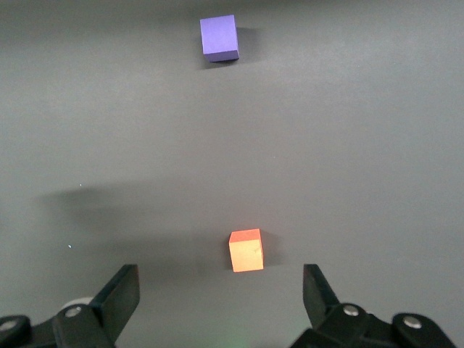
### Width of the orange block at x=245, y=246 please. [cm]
6.2 centimetres.

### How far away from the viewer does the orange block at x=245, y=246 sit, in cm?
54.5 centimetres.

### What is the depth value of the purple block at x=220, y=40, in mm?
489 millimetres.

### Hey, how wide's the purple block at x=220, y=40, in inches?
2.4 inches.

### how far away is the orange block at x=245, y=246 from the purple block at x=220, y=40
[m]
0.383 metres.

